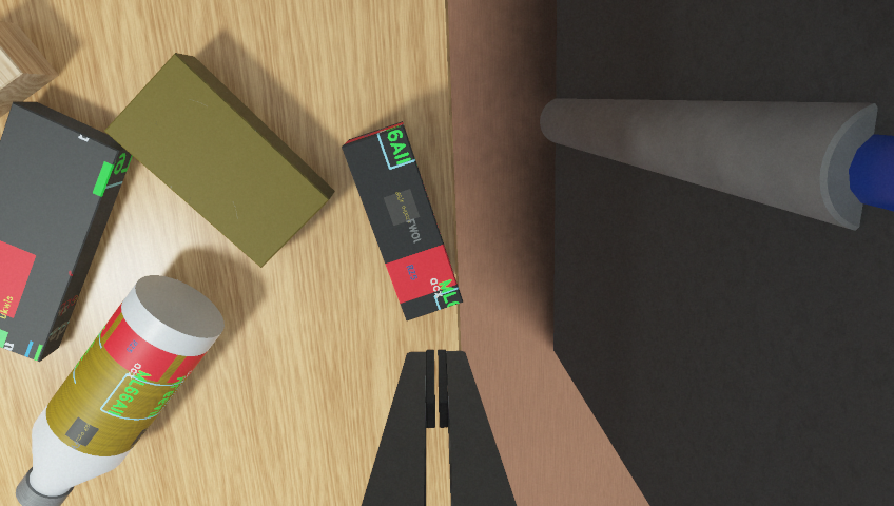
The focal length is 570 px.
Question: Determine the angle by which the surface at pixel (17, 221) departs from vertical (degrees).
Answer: 90°

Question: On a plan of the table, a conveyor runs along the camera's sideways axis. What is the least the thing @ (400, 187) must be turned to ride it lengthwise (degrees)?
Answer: 72°

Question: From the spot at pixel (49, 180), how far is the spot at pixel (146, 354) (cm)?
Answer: 11.8 cm

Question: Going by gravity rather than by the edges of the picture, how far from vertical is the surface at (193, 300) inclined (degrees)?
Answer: 0°

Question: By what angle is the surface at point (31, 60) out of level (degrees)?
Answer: 90°

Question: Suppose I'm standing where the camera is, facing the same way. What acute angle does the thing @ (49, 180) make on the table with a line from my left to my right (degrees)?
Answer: 63°

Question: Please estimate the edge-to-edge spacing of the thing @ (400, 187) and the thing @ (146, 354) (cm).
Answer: 11.6 cm

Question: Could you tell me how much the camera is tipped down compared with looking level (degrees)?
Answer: 74°

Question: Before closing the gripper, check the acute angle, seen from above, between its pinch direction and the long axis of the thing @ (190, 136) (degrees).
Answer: 47°

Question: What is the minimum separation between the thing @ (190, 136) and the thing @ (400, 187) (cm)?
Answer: 2.1 cm

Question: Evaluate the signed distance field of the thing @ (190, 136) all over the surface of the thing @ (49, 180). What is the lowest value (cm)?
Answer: 0.6 cm

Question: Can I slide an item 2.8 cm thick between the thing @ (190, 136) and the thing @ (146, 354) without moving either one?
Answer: yes

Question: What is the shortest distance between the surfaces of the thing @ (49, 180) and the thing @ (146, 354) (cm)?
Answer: 2.1 cm

